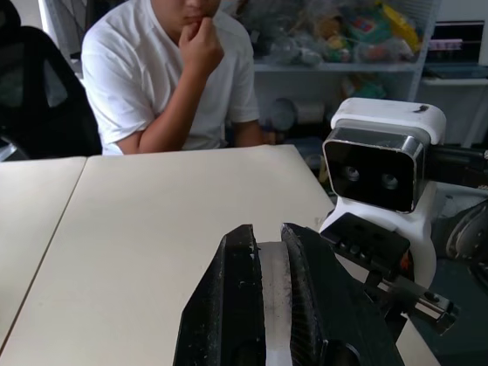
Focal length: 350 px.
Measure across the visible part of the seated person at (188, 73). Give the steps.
True size ≈ 43.9 cm
Edges: (84, 80), (253, 69)
Apparent size = √((253 - 84)² + (80 - 69)²) = 169 px
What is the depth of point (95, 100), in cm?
80.0
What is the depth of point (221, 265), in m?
0.078
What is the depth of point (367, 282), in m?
0.152
